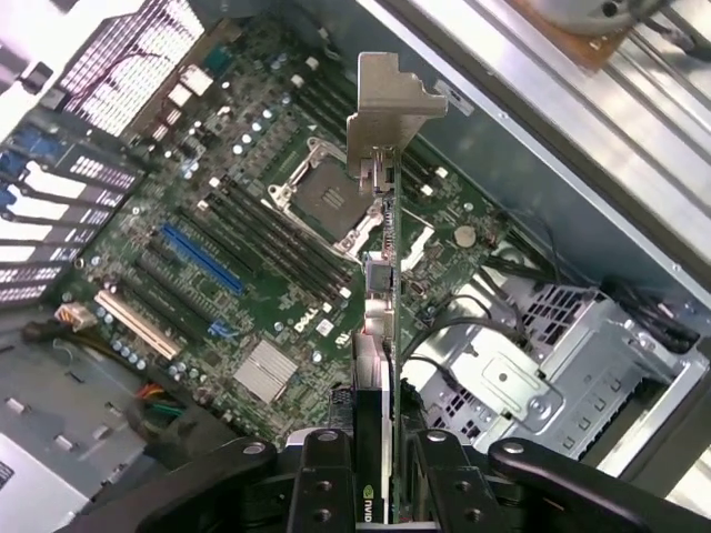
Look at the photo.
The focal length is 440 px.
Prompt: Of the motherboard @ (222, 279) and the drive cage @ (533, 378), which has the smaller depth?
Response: the drive cage

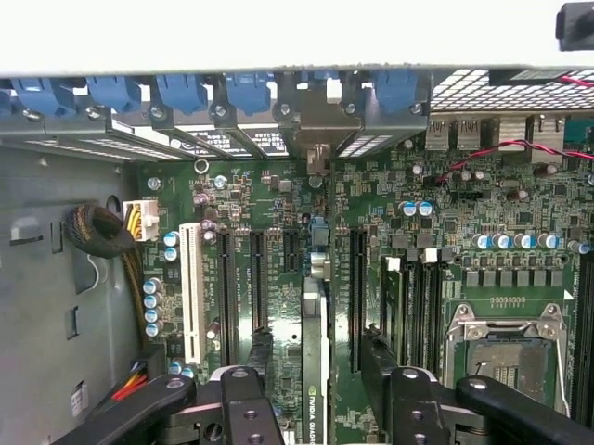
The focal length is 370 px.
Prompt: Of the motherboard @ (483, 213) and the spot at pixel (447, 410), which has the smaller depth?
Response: the spot at pixel (447, 410)

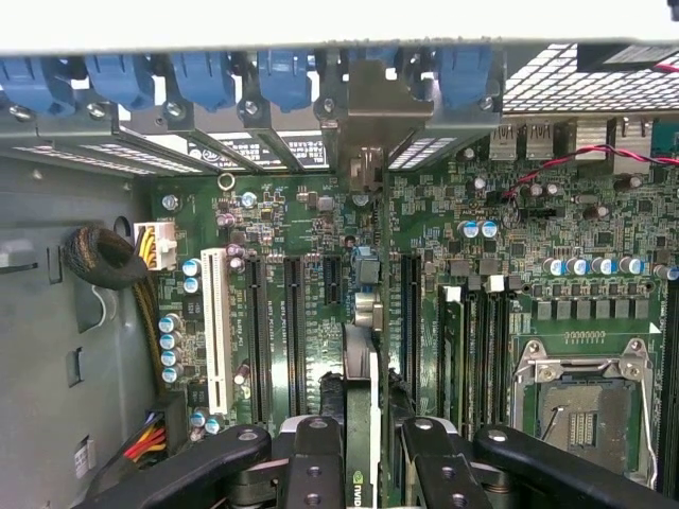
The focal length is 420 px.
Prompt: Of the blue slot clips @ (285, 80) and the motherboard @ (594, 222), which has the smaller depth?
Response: the blue slot clips

